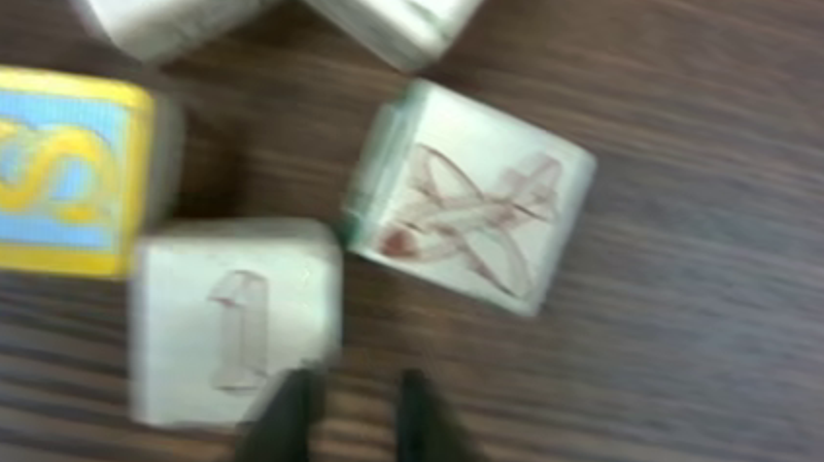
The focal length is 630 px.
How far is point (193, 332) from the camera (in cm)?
9.7
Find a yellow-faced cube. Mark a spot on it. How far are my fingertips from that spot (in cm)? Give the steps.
Where the fingertips would meet: pixel (352, 398), depth: about 9.5 cm
Yellow-faced cube: pixel (37, 142), depth: about 9.3 cm
Ahead = object depth - fingertip depth = 9.3 - 9.5 = -0.2 cm
Right of the fingertips: about -4.6 cm
Down from the fingertips: about -3.8 cm
Distance = sqrt(ahead^2 + right^2 + down^2) = sqrt((-0.2)^2 + (-4.6)^2 + (-3.8)^2) = 6.0 cm
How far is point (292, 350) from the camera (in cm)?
9.8
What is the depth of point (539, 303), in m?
0.133
